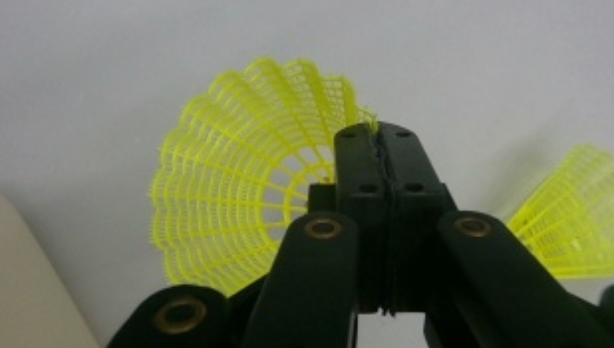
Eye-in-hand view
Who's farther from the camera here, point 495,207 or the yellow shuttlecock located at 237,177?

Looks like point 495,207.

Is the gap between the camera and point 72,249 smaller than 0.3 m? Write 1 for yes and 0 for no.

1

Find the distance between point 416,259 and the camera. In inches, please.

3.4 in from the camera.

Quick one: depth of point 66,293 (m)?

Maybe 0.188 m.

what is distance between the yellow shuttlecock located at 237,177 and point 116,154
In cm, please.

Somewhere around 6.5 cm.

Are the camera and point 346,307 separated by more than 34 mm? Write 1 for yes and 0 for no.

1

